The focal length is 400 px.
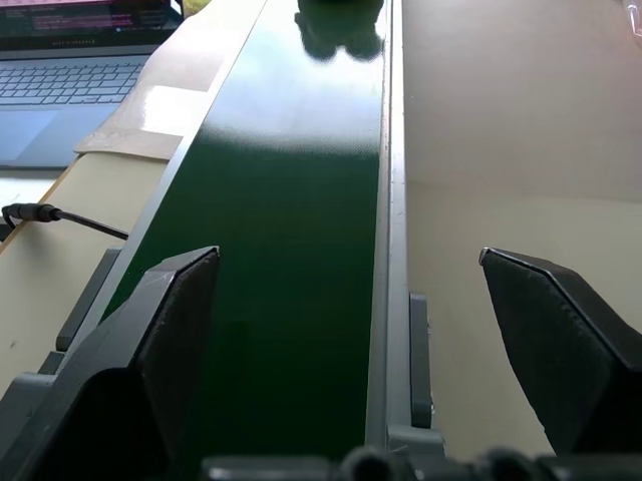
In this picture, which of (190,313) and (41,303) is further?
(41,303)

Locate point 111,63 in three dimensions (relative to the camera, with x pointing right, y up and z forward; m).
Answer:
(-0.265, 0.231, 0.500)

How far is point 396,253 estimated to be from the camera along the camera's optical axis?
0.124m

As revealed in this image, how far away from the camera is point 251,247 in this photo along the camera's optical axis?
0.438 feet

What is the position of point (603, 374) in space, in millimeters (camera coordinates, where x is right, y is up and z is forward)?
(44, -20, 61)

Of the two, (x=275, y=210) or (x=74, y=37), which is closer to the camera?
(x=275, y=210)

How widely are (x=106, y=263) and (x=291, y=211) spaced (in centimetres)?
6.4

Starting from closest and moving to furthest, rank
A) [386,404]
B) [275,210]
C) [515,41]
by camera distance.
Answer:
[386,404]
[275,210]
[515,41]

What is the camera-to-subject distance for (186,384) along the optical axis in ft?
0.247

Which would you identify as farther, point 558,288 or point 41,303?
point 41,303

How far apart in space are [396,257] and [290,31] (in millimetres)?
156

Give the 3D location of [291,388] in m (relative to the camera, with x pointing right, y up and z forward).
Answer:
(-0.008, -0.038, 0.104)

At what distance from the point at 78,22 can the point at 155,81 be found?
0.939 ft

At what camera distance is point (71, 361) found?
6.0 cm

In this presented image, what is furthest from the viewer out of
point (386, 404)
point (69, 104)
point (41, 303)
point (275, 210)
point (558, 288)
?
point (69, 104)

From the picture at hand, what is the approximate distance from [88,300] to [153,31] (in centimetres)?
49.6

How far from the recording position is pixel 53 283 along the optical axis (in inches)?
8.03

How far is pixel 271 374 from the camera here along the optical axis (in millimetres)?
106

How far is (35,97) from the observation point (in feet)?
1.518

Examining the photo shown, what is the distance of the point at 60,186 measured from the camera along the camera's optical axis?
253 mm

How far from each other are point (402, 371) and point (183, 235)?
0.287ft

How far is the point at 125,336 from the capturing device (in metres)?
0.063

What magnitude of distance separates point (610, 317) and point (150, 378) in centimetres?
7.7
